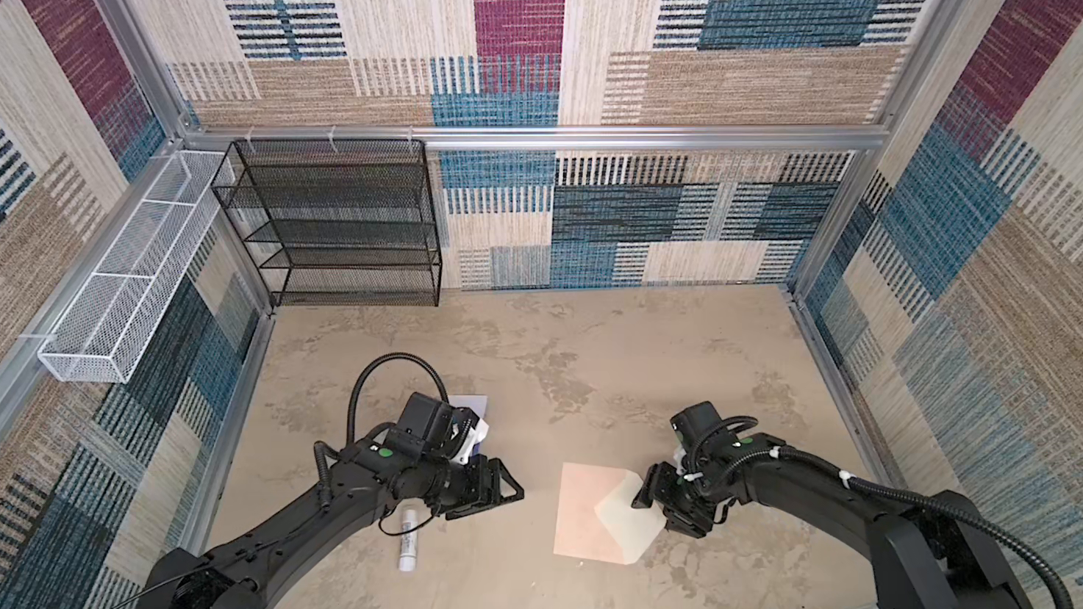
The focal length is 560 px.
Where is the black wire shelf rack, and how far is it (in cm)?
(326, 221), 111.7 cm
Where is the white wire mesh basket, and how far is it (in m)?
(104, 333), 0.716 m
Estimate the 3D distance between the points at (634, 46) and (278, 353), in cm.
86.5
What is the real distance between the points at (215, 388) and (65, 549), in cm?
39.4
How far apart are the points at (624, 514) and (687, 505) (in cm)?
14.8
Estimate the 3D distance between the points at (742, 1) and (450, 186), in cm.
55.7
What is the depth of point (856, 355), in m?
1.077
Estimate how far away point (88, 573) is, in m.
0.748
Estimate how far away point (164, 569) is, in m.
0.434
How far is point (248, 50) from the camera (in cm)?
85.2
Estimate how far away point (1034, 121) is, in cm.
69.3
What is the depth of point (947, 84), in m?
0.841
